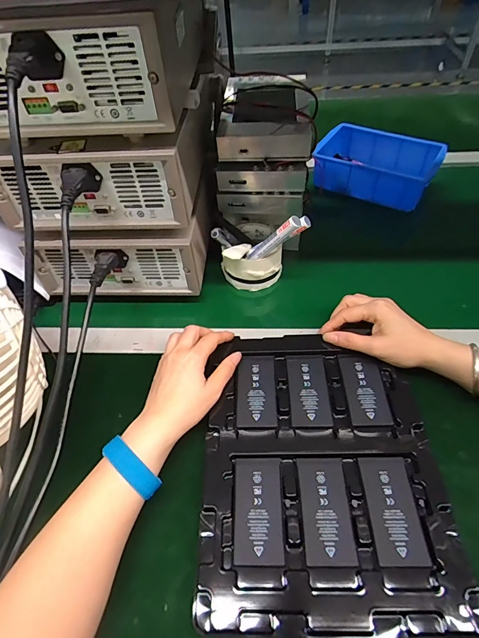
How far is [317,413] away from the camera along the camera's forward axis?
1.261ft

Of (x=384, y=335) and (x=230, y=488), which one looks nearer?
(x=230, y=488)

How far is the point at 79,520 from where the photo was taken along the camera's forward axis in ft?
0.945

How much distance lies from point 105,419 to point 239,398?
150 millimetres

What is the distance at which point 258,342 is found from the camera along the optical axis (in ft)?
1.462

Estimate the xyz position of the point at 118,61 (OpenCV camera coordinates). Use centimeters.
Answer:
(-9.9, -21.2, 30.1)

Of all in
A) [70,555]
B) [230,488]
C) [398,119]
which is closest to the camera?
[70,555]

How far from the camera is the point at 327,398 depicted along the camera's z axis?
1.290ft

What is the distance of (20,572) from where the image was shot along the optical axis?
0.265 metres

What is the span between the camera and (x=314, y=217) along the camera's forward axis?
0.658 meters

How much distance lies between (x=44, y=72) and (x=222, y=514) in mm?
406

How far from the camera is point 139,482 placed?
31.5cm

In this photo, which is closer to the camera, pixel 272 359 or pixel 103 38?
pixel 103 38

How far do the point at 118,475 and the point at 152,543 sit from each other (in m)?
0.072

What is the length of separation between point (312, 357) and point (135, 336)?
0.225m

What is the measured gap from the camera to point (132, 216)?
0.412 metres

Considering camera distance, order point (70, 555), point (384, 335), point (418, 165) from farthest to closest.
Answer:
1. point (418, 165)
2. point (384, 335)
3. point (70, 555)

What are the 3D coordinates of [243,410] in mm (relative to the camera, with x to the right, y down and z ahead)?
(4, 98, 392)

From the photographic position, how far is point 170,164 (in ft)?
1.171

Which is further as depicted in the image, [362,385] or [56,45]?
[362,385]

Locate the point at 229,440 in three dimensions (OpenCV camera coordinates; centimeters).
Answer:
(-1.0, 12.3, 36.9)

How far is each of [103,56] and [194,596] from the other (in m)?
0.446

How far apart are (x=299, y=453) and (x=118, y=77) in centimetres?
37.8
